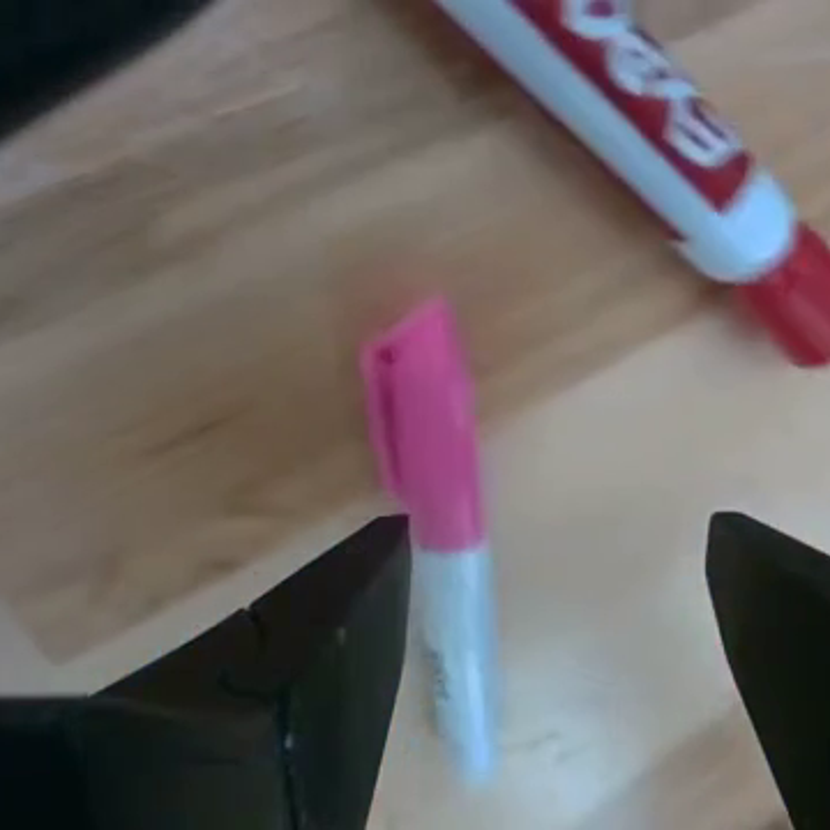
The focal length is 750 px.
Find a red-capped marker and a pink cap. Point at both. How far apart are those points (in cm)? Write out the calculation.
Red-capped marker: pixel (678, 125), depth ≈ 10.2 cm
Pink cap: pixel (429, 508), depth ≈ 12.3 cm
Difference across the image ≈ 6.5 cm
Depth difference = 12.3 − 10.2 = 2.1 cm
Total distance = √(difference across the image² + depth difference²) = √(6.5² + 2.1²) = 6.8 cm
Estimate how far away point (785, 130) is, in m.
0.137
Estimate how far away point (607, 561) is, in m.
0.156
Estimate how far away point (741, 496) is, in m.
0.165
